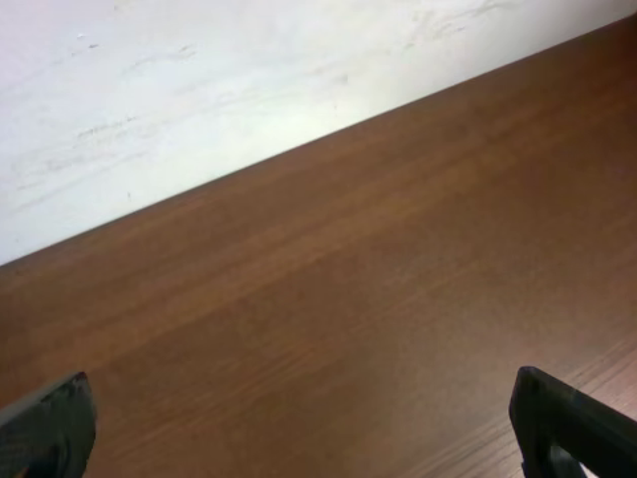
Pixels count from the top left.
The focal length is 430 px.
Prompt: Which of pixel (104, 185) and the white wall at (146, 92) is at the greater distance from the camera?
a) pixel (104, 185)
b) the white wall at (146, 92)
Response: a) pixel (104, 185)

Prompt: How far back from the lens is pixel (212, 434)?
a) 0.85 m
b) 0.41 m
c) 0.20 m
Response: b) 0.41 m

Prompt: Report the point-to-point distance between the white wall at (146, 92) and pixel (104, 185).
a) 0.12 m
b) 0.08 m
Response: a) 0.12 m

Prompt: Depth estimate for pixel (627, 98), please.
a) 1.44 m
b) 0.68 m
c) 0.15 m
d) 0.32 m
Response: b) 0.68 m

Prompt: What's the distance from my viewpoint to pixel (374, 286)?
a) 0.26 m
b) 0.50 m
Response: b) 0.50 m

